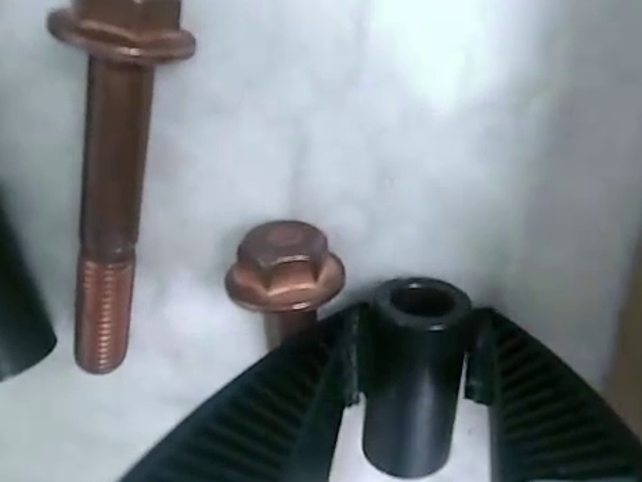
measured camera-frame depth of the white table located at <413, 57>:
3.7 in
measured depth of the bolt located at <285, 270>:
3.9 in
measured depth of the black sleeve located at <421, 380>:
4.2 in
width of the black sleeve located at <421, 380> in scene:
0.7 in
